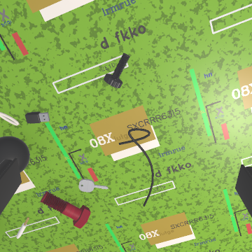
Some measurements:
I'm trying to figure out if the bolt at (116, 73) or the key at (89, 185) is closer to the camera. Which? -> The bolt, I think.
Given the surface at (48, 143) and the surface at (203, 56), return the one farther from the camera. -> The more distant is the surface at (48, 143).
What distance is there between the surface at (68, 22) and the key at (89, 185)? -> Close to 24.4 centimetres.
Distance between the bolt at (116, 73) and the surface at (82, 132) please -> Close to 10.5 centimetres.
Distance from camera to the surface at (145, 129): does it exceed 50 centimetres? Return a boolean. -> False
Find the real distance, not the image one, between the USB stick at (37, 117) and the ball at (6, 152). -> approx 5.9 centimetres
